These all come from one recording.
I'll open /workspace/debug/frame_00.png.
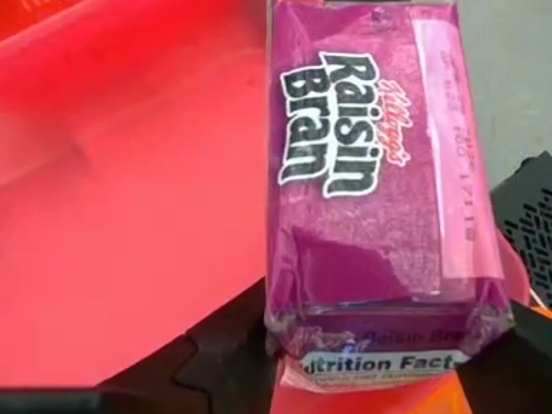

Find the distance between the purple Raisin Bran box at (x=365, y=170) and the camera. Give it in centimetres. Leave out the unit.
8.0

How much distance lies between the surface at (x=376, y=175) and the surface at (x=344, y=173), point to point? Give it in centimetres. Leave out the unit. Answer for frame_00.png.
0.6

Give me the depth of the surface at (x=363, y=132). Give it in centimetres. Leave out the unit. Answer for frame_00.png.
8.3

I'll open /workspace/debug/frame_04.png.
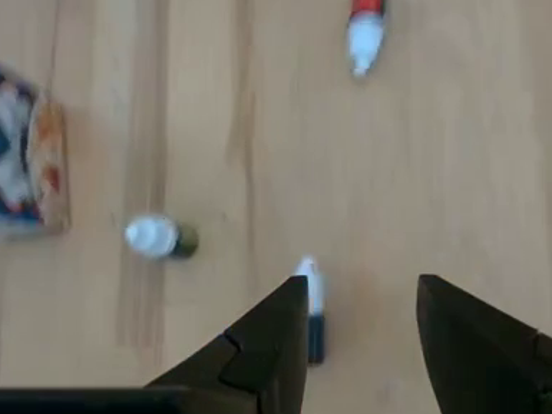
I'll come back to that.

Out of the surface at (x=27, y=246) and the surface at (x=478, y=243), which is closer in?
surface at (x=478, y=243)

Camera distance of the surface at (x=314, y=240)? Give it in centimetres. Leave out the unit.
22.9

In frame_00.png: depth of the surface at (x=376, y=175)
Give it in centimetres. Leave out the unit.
8.0

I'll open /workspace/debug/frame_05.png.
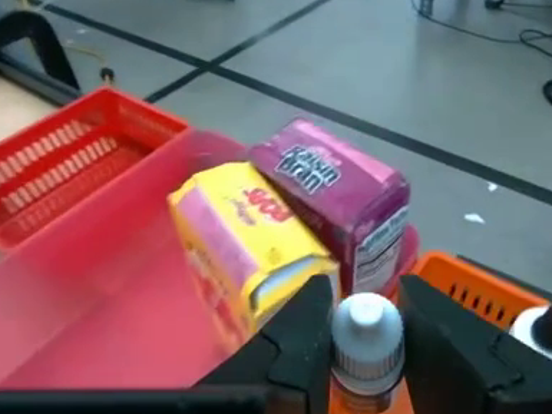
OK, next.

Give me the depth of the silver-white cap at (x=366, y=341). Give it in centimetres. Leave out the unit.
8.9

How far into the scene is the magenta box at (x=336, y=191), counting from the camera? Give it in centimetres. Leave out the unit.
19.5

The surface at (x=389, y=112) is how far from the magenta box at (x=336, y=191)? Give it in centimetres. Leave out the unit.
180.3

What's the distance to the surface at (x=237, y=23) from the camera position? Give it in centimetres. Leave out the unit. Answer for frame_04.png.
26.0

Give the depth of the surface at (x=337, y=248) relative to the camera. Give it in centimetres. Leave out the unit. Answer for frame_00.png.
7.5

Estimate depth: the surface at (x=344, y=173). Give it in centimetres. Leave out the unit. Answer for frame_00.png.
8.0

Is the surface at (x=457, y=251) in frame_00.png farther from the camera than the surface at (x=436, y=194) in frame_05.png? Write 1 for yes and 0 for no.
0

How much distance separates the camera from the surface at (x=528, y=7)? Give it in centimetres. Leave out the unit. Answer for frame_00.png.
124.0

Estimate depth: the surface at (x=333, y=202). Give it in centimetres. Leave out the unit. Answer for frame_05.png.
19.3

